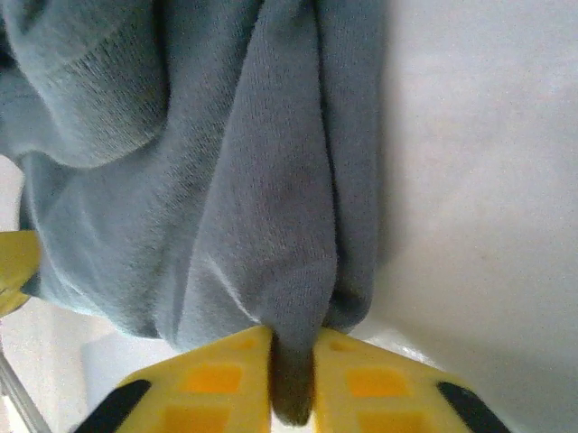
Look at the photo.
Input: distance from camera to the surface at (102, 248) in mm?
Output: 159
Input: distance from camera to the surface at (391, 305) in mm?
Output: 97
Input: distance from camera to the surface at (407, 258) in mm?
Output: 91
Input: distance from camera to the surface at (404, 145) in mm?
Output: 87
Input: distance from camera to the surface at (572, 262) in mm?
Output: 69
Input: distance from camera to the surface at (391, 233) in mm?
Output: 93
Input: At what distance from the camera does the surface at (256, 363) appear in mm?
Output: 71
